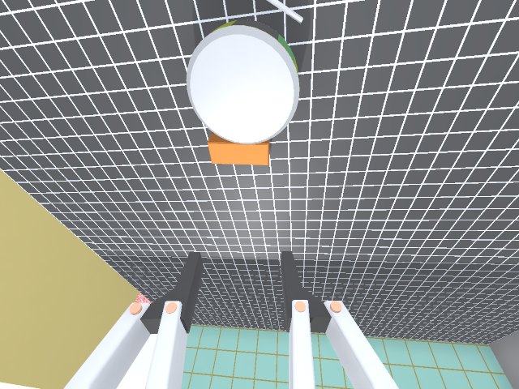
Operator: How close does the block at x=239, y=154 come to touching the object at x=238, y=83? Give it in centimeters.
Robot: Approx. 0.6 centimetres
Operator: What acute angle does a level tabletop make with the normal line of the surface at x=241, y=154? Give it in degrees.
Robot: Approx. 90°
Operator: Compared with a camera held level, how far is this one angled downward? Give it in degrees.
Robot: Approx. 46°
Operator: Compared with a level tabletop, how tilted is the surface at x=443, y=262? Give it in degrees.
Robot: Approx. 0°
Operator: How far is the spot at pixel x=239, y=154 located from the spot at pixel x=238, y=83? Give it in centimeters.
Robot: Approx. 7.3 centimetres
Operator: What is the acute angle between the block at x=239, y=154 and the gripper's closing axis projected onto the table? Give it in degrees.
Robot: Approx. 2°
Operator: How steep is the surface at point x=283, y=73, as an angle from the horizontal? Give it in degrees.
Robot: Approx. 0°
